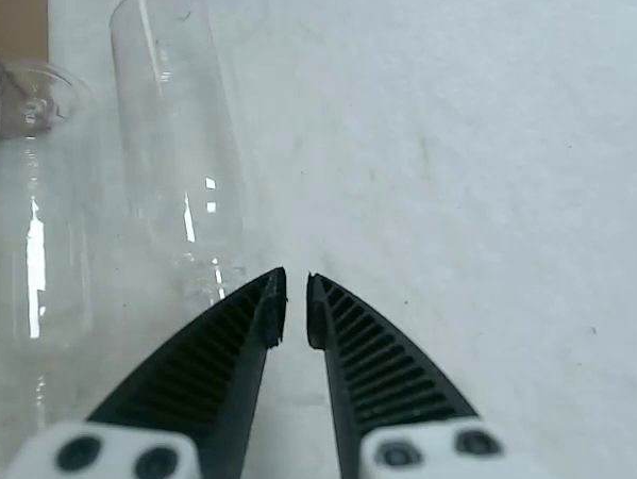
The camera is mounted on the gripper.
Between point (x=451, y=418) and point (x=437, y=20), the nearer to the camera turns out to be point (x=451, y=418).
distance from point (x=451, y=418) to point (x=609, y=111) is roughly 19.5 centimeters
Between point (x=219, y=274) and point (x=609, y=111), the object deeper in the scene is point (x=609, y=111).
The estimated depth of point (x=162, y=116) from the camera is 21.0 centimeters.
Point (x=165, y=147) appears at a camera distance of 20.3 centimeters.
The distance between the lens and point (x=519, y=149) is 21.1 centimeters.
